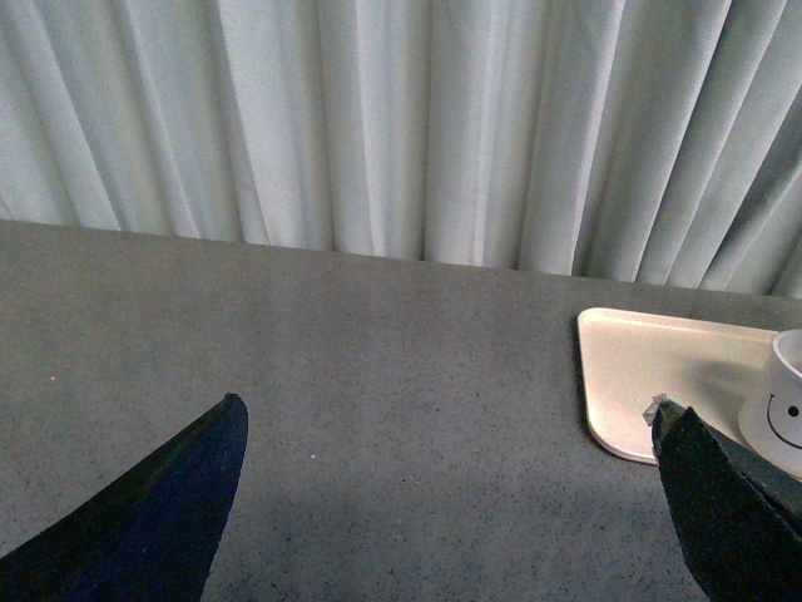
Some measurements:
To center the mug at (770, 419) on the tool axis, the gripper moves 11.0 in right and 7.8 in down.
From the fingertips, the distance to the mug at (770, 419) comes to 15.9 in.
